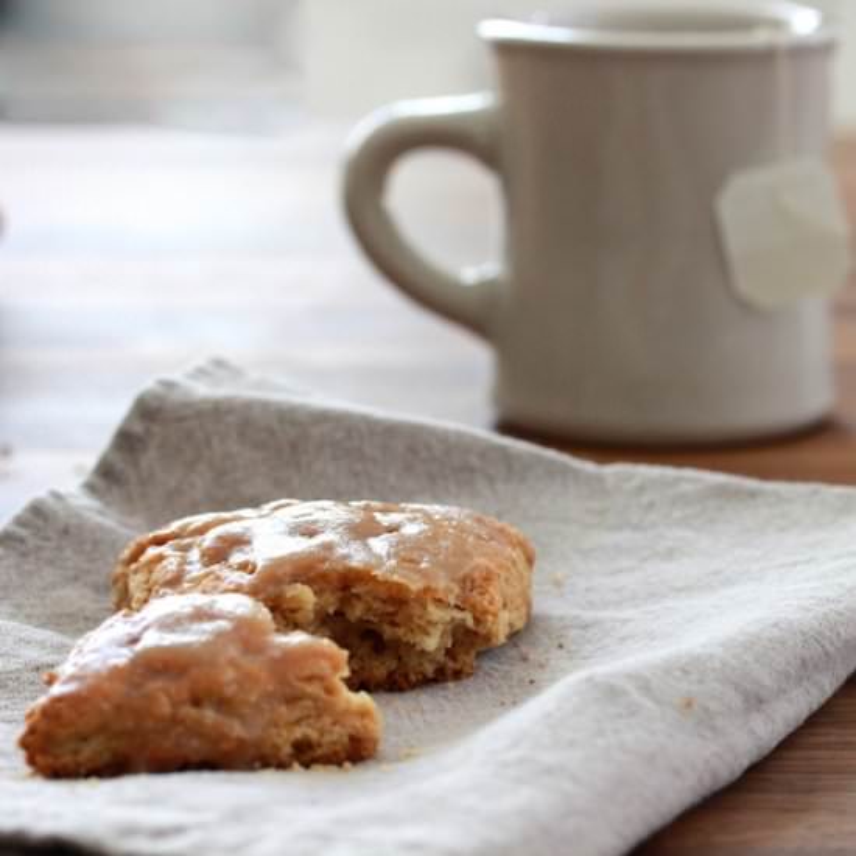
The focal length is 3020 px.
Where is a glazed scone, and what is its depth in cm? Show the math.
Location: (354, 578)
Opposite edges: (126, 550), (528, 603)
Apparent span = √((528 − 126)² + (603 − 550)²) = 405 px
True span ≈ 7.4 cm
Distance = focal length × true span / apparent span = 3020 × 7.4 / 405 = 55.2 cm
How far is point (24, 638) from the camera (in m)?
0.567
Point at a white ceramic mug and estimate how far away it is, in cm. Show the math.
Location: (626, 217)
Opposite edges: (589, 7), (663, 441)
Apparent span = √((663 − 589)² + (441 − 7)²) = 440 px
True span ≈ 10.3 cm
Distance = focal length × true span / apparent span = 3020 × 10.3 / 440 = 70.7 cm
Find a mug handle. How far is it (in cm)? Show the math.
Location: (378, 221)
Opposite edges: (406, 103), (438, 312)
Apparent span = √((438 − 406)² + (312 − 103)²) = 211 px
True span ≈ 5.1 cm
Distance = focal length × true span / apparent span = 3020 × 5.1 / 211 = 73.0 cm
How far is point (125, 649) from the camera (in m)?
0.514
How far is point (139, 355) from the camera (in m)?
0.788
